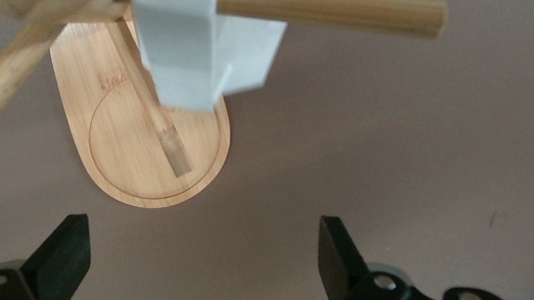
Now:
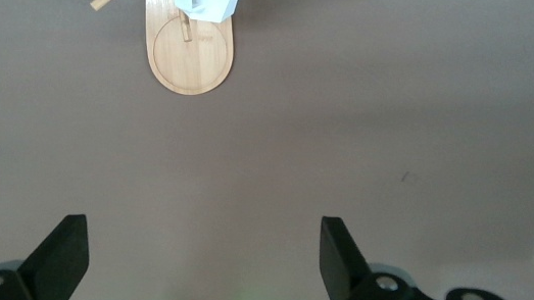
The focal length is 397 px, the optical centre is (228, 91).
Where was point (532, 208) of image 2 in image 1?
out of view
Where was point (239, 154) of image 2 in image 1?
[266, 268]
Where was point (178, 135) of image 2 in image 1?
[163, 270]
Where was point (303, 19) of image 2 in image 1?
[326, 41]
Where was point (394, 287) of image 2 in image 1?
on the gripper
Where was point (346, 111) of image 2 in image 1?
[407, 162]
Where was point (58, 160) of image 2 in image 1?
out of view
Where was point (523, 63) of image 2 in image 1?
out of view
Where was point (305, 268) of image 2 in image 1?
out of view
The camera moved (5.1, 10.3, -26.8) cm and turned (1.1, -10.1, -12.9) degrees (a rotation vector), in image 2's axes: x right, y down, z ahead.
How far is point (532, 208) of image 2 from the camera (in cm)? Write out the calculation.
Match in image 1: out of view, so can't triangulate
Estimated depth: about 69.2 cm
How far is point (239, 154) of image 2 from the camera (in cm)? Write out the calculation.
Match in image 1: (266, 268)
Lens distortion: small
With the camera's turn undone = (266, 268) rotated by (-1.1, 10.1, 12.9) degrees = (295, 294)
Parallax in y = 294 - 154 = 140 px
Pixels from centre = 294 - 91 = 203 px
Depth = (focal length * move down - pixels from centre * move ahead) / parallax = (397 * 10.3 - 203 * (-26.8)) / 140 = (4089.1 - (-5440.4)) / 140 = 9529.5 / 140 = 68.1 cm
